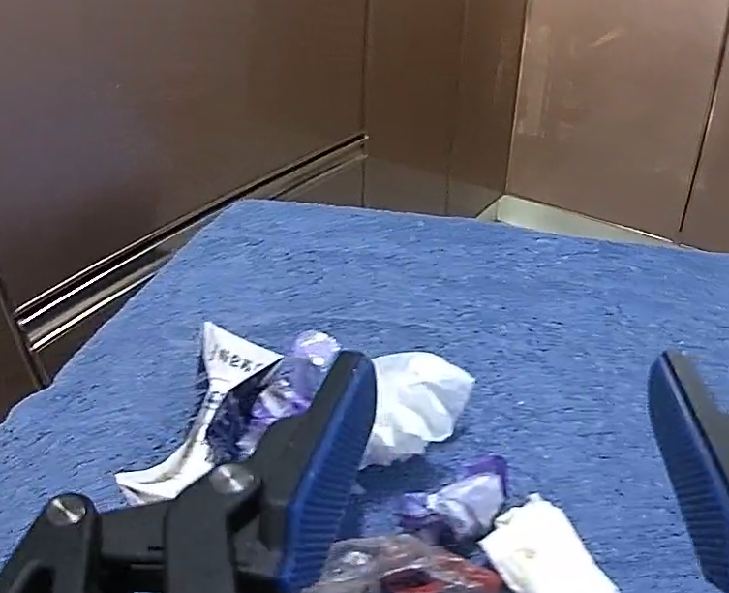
Depth-wise, the folded white paper at (x=550, y=561) or the crumpled white tissue at (x=420, y=405): which comes first? Answer: folded white paper
Tell me the distance from the viewpoint to the spot at (x=37, y=241). Use mm. Number only. Answer: 489
Distance of the torn white-and-blue wrapper at (x=217, y=405) from the lens (mm)? Number only. Answer: 326
From this vantage point, how far off is the blue towel at (x=569, y=292) (mm)? Number only. Answer: 460
Of the spot at (x=559, y=509) and the spot at (x=15, y=230), is the latter farther from the camera? Reply YES or NO. Answer: YES.
What depth does the camera see the purple wrapper at (x=473, y=497) at (mm)? Number only. Answer: 281
